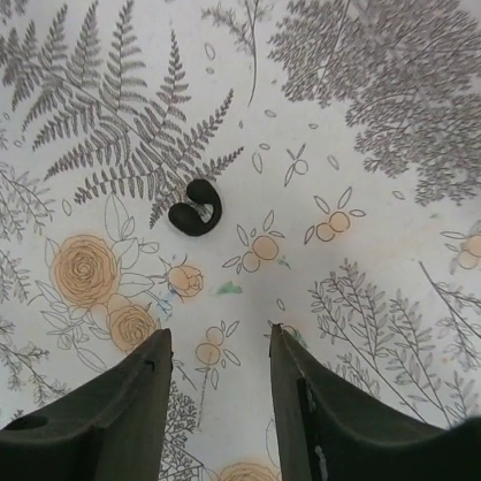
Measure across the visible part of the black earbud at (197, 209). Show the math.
Actual size ~ 2.6 cm
Opposite edges: (182, 231), (214, 188)
Apparent size = sqrt((214 - 182)**2 + (231 - 188)**2) = 54 px
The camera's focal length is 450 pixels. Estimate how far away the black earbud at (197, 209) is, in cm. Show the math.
Distance from the camera = focal length * actual size / apparent size = 450 * 2.6 / 54 = 21.7 cm
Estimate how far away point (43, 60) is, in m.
0.241
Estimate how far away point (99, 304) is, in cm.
24.3
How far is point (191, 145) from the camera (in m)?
0.225
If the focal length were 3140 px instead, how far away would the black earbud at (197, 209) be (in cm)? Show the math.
Distance from the camera = focal length * actual size / apparent size = 3140 * 2.6 / 54 = 151.2 cm
